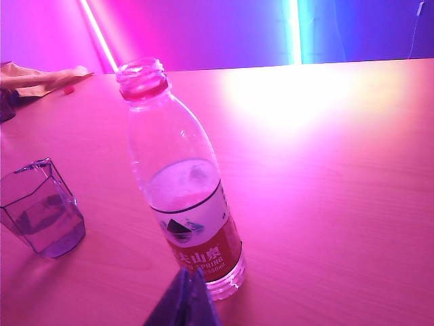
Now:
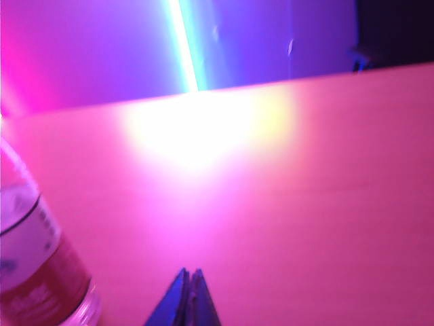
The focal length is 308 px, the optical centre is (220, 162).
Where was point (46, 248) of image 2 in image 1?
[223, 217]
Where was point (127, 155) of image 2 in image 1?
[250, 126]
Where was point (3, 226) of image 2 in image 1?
[201, 197]
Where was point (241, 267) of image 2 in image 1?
[379, 260]
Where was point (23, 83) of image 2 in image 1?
[137, 38]
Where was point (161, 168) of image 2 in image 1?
[286, 143]
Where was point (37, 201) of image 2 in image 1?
[221, 178]
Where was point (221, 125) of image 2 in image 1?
[348, 103]
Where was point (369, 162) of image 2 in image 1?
out of view
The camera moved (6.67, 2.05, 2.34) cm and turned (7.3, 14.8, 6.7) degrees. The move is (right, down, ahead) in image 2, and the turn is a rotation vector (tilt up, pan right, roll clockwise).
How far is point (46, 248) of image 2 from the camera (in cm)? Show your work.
Same point in image 1: (223, 217)
Lens distortion: small
Without the rotation = (223, 217) rotated by (-7.3, -14.8, -6.7) degrees = (150, 265)
Disparity in x = 150 - 46 = 104 px
Pixels from centre = 150 - 220 = -70 px
Depth = (focal length · move right - pixels from centre · move ahead) / disparity = (308 · 6.67 - (-70) · 2.34) / 104 = (2054.36 - (-163.8)) / 104 = 2218.16 / 104 = 21.3 cm
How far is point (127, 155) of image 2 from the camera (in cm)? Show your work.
Same point in image 1: (250, 126)
Lens distortion: small
Without the rotation = (250, 126) rotated by (-7.3, -14.8, -6.7) degrees = (168, 167)
Disparity in x = 168 - 127 = 41 px
Pixels from centre = 168 - 220 = -52 px
Depth = (focal length · move right - pixels from centre · move ahead) / disparity = (308 · 6.67 - (-52) · 2.34) / 41 = (2054.36 - (-121.68)) / 41 = 2176.04 / 41 = 53.1 cm
